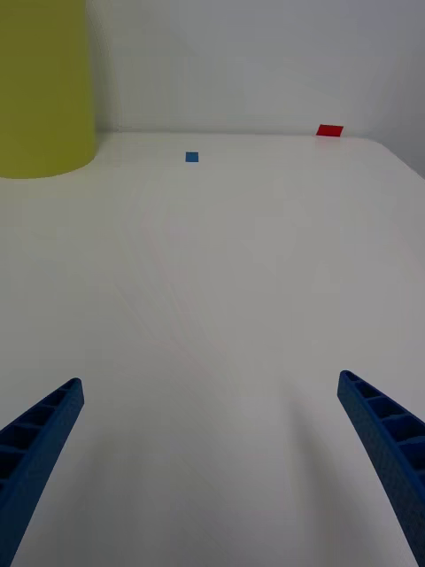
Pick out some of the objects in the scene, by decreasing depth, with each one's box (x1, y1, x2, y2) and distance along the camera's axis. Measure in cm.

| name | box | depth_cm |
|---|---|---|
| red square | [316, 124, 344, 137] | 61.4 |
| blue square | [186, 151, 199, 163] | 51.4 |
| yellow cylinder | [0, 0, 96, 178] | 40.6 |

